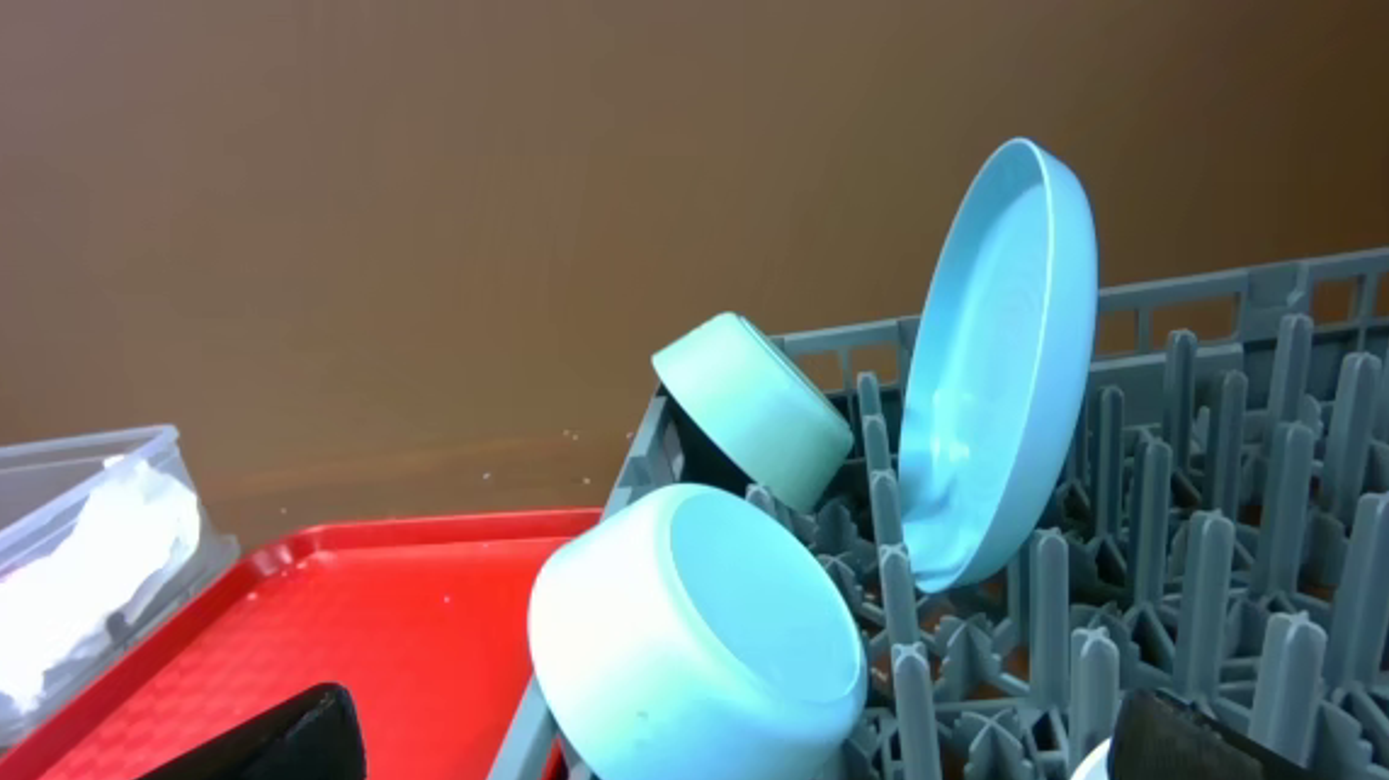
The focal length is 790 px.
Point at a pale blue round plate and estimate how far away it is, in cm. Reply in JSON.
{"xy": [1006, 329], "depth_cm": 36.0}
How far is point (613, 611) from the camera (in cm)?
22.5
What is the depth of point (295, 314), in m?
0.644
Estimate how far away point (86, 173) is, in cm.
60.6
